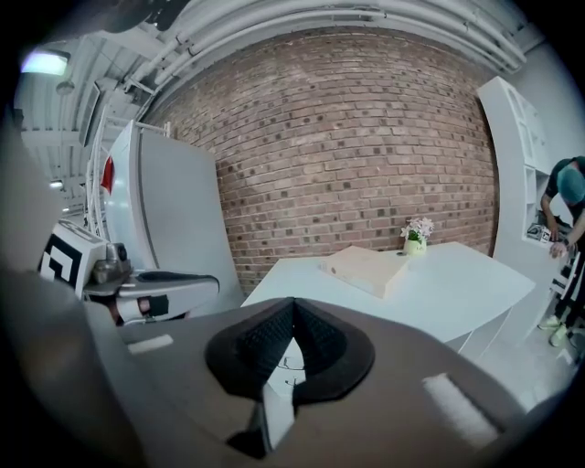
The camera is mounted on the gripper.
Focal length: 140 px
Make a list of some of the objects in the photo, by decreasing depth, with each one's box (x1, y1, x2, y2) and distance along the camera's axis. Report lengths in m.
1. potted pink flower: [400, 218, 434, 256]; 0.559 m
2. beige cardboard box: [320, 246, 409, 299]; 0.447 m

